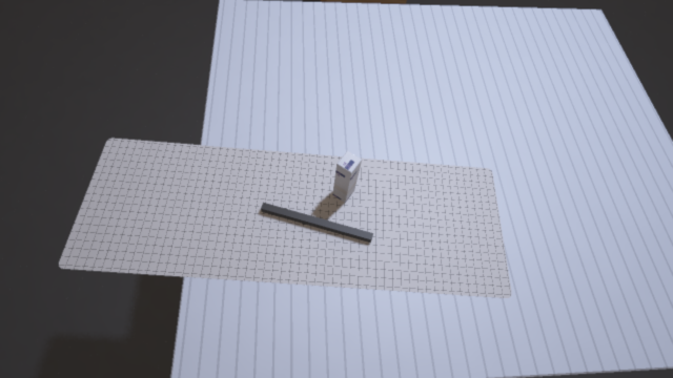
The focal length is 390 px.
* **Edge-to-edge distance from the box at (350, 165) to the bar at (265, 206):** 4 cm
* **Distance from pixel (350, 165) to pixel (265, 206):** 14 cm
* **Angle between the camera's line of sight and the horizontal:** 62 deg
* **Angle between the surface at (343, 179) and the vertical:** 0 deg
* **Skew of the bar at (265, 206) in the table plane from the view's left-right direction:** 15 deg
